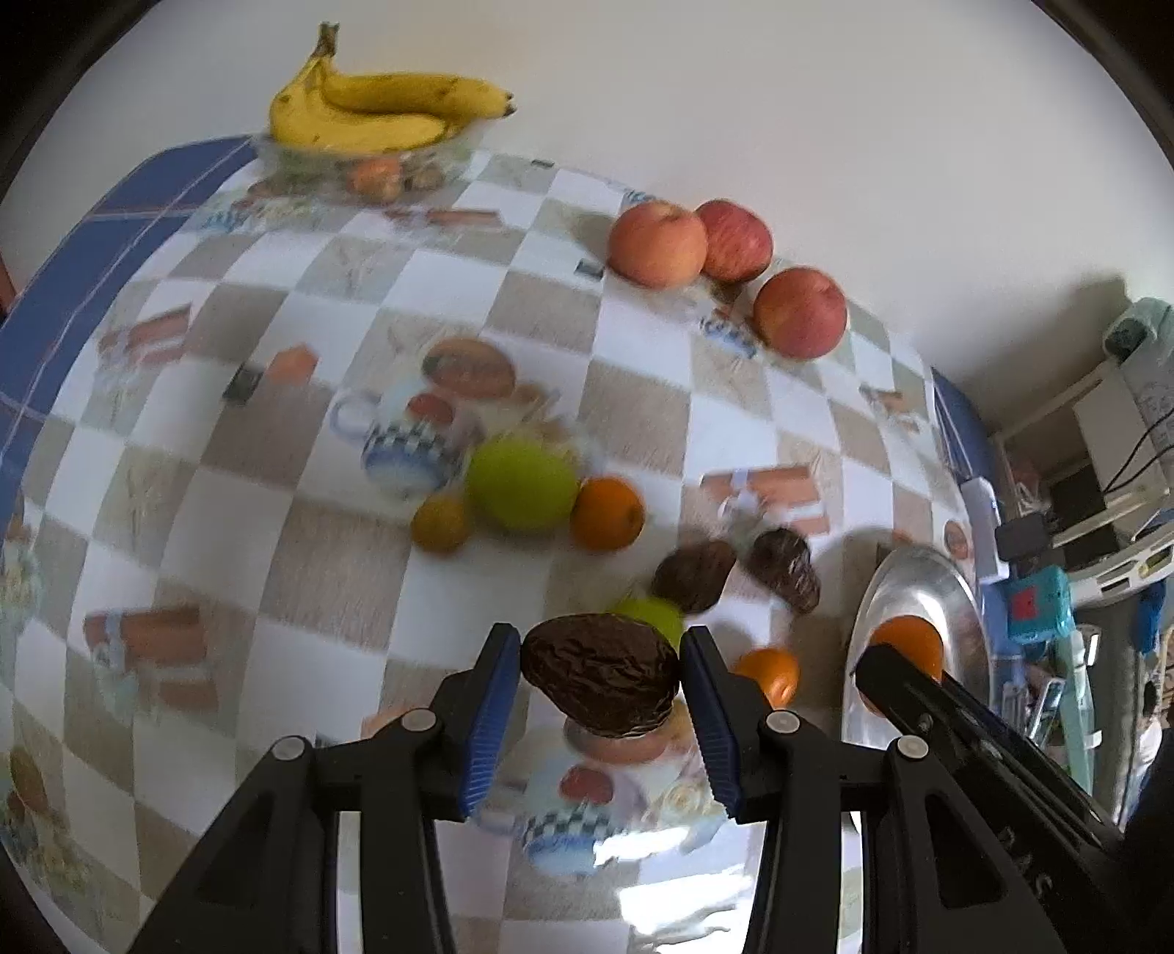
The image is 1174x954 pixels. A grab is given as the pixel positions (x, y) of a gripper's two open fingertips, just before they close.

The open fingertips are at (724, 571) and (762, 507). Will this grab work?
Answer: No

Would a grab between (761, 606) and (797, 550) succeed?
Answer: Yes

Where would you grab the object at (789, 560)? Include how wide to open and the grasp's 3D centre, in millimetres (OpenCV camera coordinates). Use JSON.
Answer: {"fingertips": [[746, 525], [816, 616]], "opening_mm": 72, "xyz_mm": [110, 33, 245]}

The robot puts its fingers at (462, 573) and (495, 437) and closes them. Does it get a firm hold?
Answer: No

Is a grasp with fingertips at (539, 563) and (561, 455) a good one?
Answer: Yes

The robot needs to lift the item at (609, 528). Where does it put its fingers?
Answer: [[545, 576], [573, 450]]

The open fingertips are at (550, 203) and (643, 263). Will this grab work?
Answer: No

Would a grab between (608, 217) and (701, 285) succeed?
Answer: Yes

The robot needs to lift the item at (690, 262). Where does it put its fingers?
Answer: [[608, 218], [701, 285]]

